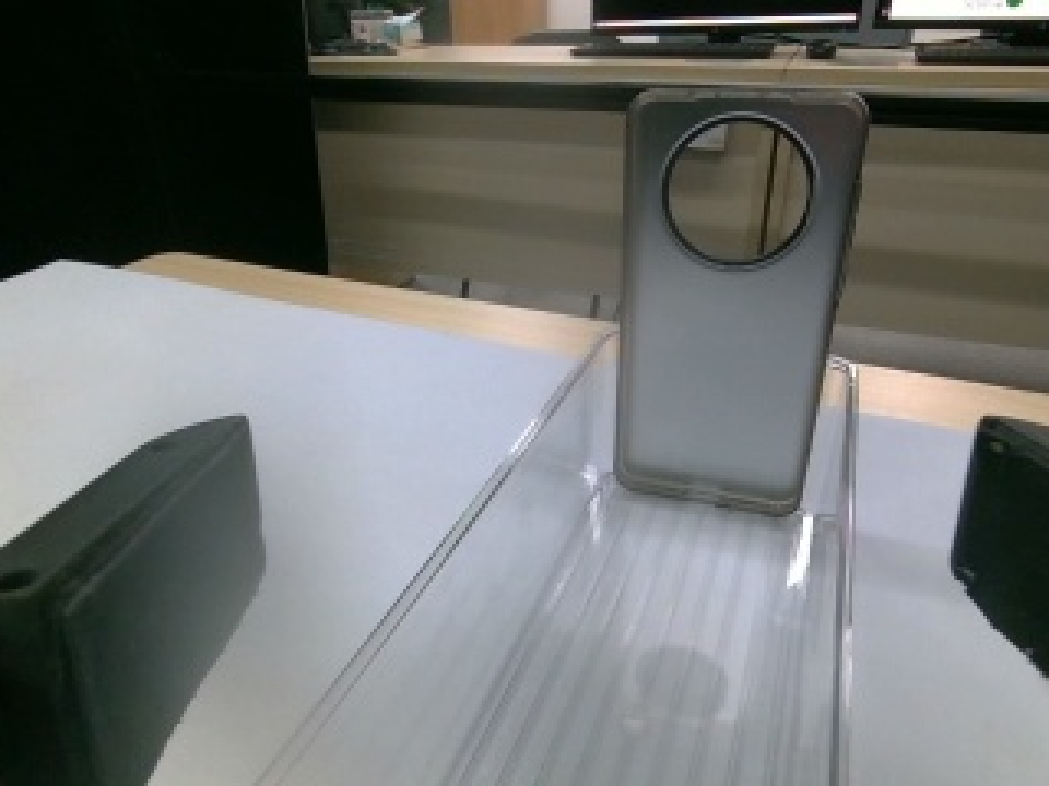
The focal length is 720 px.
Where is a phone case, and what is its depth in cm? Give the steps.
Position in the image: (739, 296)
Edge pixels: (723, 502), (749, 93)
Span in the image = √((749 − 723)² + (502 − 93)²) = 410 px
True span ≈ 16.3 cm
Distance from the camera = focal length × true span ÷ span in the image = 720 × 16.3 ÷ 410 = 28.6 cm
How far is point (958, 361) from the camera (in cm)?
156.1
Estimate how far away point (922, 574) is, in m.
0.268
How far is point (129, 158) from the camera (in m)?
1.320
